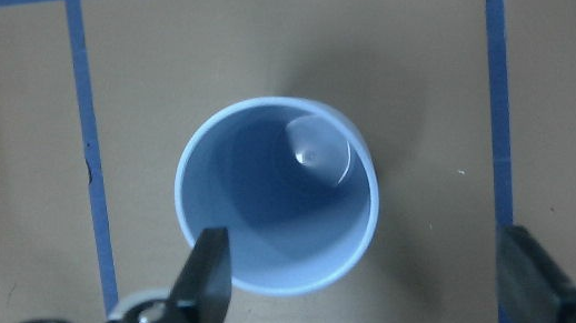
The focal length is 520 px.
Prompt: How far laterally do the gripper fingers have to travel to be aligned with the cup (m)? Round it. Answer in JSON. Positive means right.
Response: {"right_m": -0.04}

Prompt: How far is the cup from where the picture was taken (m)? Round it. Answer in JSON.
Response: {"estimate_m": 0.30}

